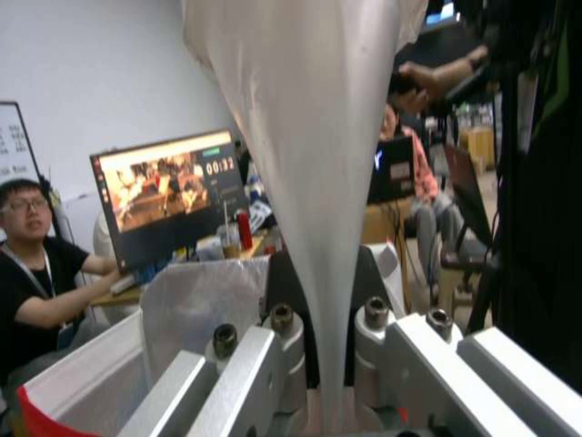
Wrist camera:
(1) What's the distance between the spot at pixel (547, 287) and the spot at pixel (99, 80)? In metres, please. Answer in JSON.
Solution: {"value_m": 3.522}
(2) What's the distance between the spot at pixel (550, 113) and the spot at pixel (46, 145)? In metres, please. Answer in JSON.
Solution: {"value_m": 3.078}
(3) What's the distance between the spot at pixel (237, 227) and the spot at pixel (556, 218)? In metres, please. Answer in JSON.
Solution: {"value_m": 1.119}
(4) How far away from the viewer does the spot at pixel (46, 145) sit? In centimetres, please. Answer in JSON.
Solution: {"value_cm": 237.1}
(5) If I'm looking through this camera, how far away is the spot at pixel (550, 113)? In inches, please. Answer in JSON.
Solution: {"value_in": 21.7}
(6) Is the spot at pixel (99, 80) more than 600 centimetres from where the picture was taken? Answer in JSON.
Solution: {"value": false}
